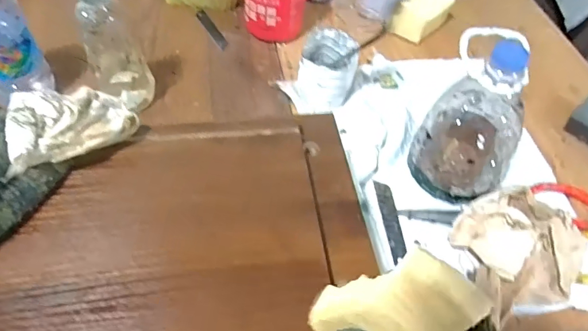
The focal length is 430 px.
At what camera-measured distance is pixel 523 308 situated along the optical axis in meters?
0.401

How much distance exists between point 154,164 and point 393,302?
209 mm

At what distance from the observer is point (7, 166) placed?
280 mm

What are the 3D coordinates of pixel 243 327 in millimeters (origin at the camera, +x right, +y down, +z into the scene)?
(-31, 100, 265)

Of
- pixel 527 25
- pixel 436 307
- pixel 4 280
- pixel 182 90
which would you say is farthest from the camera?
pixel 527 25

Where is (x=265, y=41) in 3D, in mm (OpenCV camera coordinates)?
(-41, -178, 616)

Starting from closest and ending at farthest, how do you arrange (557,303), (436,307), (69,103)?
(436,307) → (69,103) → (557,303)

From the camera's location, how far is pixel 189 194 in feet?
1.049

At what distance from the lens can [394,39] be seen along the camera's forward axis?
2.073ft

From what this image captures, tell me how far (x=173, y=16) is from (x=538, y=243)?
0.545 meters

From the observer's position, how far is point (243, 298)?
27.4 cm

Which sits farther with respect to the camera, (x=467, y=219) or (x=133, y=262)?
(x=467, y=219)

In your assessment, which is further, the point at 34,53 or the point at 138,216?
the point at 34,53

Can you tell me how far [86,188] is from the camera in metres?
0.310

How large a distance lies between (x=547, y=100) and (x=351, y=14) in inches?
12.26

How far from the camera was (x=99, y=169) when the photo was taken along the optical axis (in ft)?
1.057

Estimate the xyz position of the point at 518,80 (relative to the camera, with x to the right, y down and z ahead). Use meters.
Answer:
(0.202, -0.077, 0.387)

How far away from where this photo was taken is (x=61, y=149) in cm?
29.9

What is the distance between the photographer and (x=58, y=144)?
29.4cm

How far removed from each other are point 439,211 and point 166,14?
0.465 meters

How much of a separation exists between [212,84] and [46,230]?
312mm

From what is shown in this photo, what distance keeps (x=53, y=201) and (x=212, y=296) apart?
13.5 cm

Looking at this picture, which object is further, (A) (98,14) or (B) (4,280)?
(A) (98,14)
